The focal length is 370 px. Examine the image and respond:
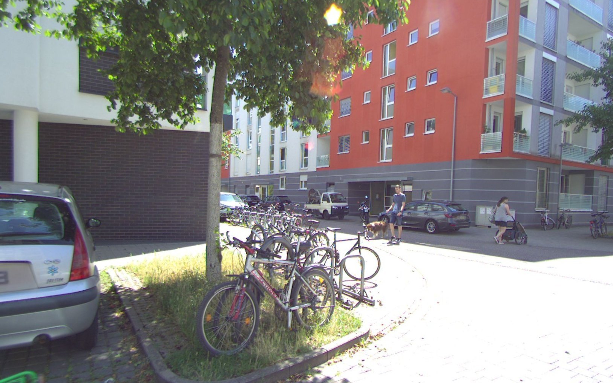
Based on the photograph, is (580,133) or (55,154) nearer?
(55,154)

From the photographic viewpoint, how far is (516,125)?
22478 mm

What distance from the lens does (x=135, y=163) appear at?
10101 mm

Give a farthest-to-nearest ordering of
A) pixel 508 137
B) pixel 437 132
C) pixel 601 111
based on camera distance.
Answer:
pixel 437 132, pixel 508 137, pixel 601 111

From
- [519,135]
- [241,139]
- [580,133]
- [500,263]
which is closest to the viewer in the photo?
[500,263]

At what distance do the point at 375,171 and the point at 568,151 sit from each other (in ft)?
38.0

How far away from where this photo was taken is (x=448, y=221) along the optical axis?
1654 centimetres

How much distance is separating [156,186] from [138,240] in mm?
1545

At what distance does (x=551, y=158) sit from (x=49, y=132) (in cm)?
2401

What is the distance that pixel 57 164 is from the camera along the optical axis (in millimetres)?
9603

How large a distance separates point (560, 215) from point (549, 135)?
4343 mm

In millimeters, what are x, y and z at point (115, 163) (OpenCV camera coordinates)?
(-5216, -748, 9979)

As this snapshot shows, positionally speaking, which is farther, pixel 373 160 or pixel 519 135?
pixel 373 160

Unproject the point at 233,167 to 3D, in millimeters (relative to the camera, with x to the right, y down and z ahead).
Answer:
(-9693, -2988, 48723)

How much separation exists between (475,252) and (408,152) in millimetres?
14751

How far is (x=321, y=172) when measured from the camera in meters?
32.1

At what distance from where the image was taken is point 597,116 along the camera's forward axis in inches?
663

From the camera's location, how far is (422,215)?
17.5 meters

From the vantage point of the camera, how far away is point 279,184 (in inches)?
1518

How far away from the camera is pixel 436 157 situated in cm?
2243

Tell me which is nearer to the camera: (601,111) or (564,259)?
(564,259)

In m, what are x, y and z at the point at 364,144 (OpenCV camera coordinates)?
(4.23, -3.33, 27.61)

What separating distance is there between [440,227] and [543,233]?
424 cm
